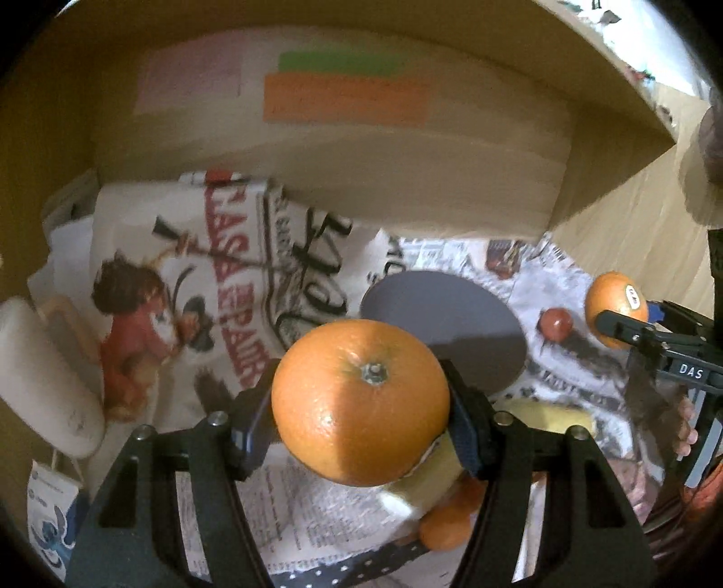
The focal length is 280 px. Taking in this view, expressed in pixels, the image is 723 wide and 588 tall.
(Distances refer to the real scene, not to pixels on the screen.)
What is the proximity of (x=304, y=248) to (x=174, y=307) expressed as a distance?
0.147m

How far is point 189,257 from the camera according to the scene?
0.724 feet

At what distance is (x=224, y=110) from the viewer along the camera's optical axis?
0.248 meters

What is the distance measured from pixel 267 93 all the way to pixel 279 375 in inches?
12.49

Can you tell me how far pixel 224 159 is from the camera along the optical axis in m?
0.286

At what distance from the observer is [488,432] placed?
7.0cm

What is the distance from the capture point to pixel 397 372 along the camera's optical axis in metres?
0.086

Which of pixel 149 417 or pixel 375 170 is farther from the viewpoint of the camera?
pixel 375 170

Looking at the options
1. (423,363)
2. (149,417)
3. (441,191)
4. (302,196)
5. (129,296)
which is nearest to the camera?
(423,363)

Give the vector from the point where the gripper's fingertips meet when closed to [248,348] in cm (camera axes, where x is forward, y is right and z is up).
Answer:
(12.7, -11.3, -2.2)

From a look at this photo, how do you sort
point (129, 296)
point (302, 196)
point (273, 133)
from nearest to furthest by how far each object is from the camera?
point (129, 296), point (273, 133), point (302, 196)

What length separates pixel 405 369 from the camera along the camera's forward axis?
87mm

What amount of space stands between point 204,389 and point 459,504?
233mm

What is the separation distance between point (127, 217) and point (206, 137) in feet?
0.492

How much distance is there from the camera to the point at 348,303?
1.100 feet

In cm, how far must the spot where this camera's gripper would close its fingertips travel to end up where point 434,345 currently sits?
17.1

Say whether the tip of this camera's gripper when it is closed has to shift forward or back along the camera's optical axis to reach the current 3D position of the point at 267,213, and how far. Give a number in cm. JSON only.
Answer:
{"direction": "forward", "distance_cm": 10.4}

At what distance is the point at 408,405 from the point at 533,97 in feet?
1.588

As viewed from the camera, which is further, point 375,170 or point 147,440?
point 375,170

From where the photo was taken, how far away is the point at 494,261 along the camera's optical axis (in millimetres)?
456

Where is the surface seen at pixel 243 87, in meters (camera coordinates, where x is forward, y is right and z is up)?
(0.237, -0.138, 0.239)

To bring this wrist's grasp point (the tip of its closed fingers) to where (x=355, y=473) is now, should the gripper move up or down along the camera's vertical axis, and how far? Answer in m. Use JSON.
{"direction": "down", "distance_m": 0.023}

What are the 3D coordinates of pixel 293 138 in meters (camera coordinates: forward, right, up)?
(0.295, -0.083, 0.187)

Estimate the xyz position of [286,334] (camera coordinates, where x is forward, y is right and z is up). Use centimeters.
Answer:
(27.9, -7.8, -4.5)

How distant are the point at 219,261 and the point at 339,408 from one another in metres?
0.214

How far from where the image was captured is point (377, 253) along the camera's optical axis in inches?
14.63

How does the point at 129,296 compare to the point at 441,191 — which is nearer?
the point at 129,296
